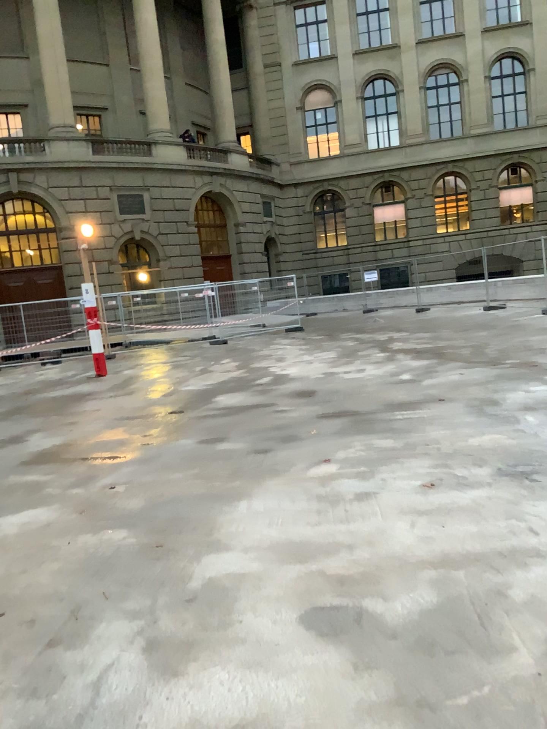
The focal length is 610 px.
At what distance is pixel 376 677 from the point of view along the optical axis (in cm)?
194

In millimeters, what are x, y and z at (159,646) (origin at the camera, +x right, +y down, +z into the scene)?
(-418, 1077, 2250)

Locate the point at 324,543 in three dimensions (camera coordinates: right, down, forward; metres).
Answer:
(0.26, 0.92, 2.98)

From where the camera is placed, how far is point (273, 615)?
7.79 ft

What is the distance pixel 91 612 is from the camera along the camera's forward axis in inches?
100

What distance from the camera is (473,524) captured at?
3016 mm

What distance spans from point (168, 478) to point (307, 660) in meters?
2.50

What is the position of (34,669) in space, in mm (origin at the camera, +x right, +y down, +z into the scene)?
(-864, 1135, 2199)

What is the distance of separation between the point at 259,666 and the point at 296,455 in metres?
2.67

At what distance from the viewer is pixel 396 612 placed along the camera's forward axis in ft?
7.54

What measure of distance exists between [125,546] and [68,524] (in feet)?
2.06

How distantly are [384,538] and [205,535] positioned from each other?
0.95 meters

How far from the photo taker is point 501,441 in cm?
449

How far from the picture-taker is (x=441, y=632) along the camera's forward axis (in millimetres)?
2143

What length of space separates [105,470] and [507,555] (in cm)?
320

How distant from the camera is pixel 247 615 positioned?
7.85ft

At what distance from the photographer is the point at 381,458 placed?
14.4 feet
